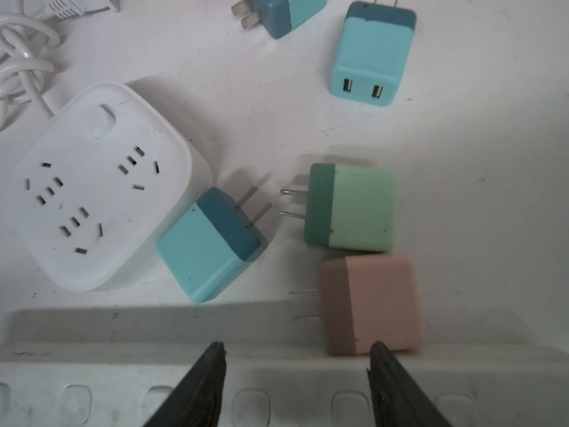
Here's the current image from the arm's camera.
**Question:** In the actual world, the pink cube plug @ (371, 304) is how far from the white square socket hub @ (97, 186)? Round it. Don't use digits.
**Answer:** fifteen centimetres

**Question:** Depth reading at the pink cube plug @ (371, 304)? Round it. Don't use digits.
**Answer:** eleven centimetres

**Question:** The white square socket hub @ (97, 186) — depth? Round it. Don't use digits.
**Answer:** fourteen centimetres

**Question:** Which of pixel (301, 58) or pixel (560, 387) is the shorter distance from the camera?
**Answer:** pixel (560, 387)

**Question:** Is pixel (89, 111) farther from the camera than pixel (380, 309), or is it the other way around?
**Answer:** pixel (89, 111)

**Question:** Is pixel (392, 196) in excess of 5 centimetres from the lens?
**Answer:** yes

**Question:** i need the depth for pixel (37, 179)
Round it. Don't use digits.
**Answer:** fifteen centimetres

